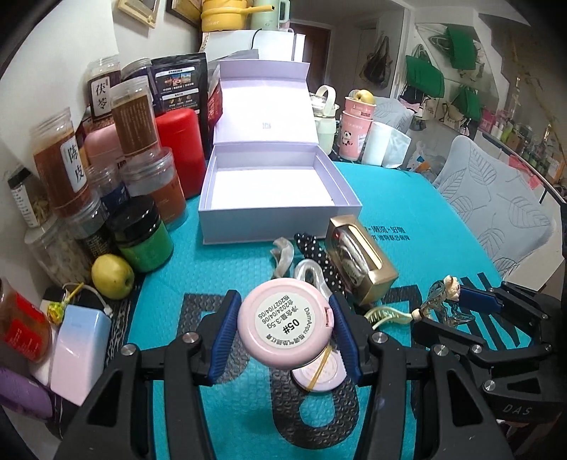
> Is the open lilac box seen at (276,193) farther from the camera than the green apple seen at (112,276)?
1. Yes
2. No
1
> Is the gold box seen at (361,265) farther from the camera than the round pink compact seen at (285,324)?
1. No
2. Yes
2
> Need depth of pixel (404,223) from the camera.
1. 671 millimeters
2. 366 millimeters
2
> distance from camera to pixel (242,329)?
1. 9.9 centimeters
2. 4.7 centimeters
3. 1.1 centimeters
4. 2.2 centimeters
1
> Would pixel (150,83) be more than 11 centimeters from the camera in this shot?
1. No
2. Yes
2
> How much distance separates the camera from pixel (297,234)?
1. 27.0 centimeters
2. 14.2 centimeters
1
